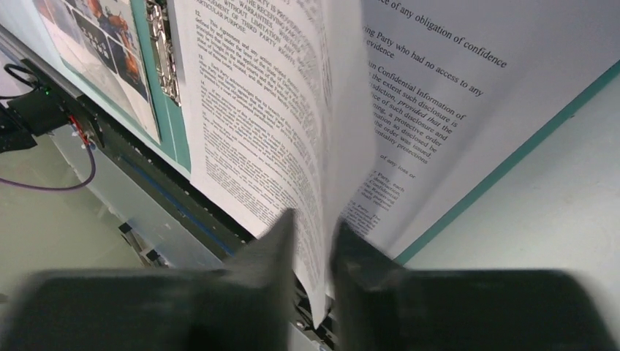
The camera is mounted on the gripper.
* **shallower of the spot at 452,153 and the text sheet located at 256,110:** the spot at 452,153
* **folder in view:** yes
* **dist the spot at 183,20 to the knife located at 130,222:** not in frame
* **true distance the spot at 316,100 to the spot at 485,240:** 11.6 centimeters
* **estimated depth of the spot at 400,207:** 18.5 centimeters
